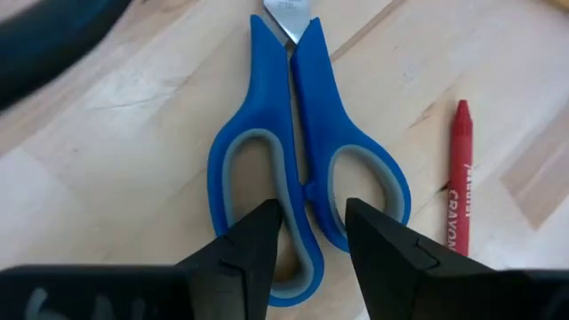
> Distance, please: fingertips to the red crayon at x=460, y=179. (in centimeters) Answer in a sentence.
Right now, the red crayon at x=460, y=179 is 6.0 cm from the gripper tips.
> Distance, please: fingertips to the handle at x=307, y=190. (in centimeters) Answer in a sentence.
From the end effector fingertips to the handle at x=307, y=190 it is 1.4 cm.
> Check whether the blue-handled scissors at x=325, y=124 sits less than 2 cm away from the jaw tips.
no
